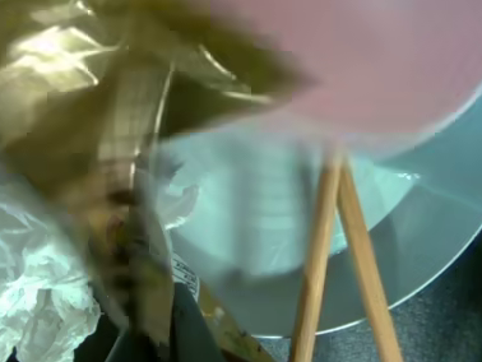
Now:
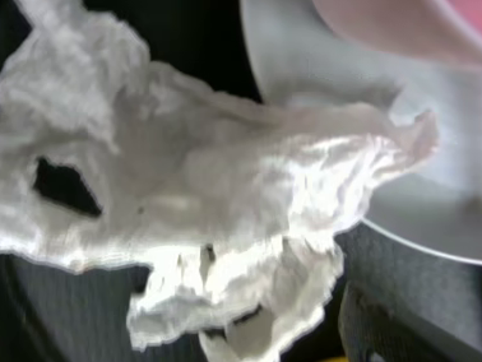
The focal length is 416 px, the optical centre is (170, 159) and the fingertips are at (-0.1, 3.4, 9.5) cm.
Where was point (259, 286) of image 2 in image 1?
[8, 339]
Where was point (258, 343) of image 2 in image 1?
out of view
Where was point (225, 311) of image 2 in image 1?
out of view
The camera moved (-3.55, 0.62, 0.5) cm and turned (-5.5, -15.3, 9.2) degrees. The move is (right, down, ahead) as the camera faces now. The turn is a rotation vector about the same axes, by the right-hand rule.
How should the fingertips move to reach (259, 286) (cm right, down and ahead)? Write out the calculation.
In image 1: (8, 339)
Lens distortion: small
Without the rotation = (8, 339) rotated by (5.5, 15.3, -9.2) degrees = (154, 298)
Shift in x = 154 - 259 = -105 px
Pixels from centre = 154 - 170 = -16 px
Depth = (focal length * move right - pixels from centre * move ahead) / shift = (416 * (-3.55) - (-16) * 0.5) / (-105) = (-1476.8 - (-8)) / (-105) = -1468.8 / (-105) = 14.0 cm
Right of the camera = (x - centre x) * depth / focal length = (259 - 170) * 14.0 / 416 = 3.0 cm
Down from the camera = (y - centre y) * depth / focal length = (286 - 159) * 14.0 / 416 = 4.3 cm
From the fingertips = (right, down, depth) - fingertips = (3.0, 4.3, 14.0) - (-0.1, 3.4, 9.5) = (3.1, 0.9, 4.5) cm
Is that point where the fingertips would close? no
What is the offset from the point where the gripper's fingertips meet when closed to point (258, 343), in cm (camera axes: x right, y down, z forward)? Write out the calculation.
In image 1: out of view, so can't triangulate
Estimated depth: about 14.5 cm
Right of the camera = (x - centre x) * depth / focal length = (258 - 170) * 14.5 / 416 = 3.1 cm
Down from the camera = (y - centre y) * depth / focal length = (343 - 159) * 14.5 / 416 = 6.4 cm
From the fingertips = (right, down, depth) - fingertips = (3.1, 6.4, 14.5) - (-0.1, 3.4, 9.5) = (3.2, 3.0, 5.0) cm
Is that point where the fingertips would close? no
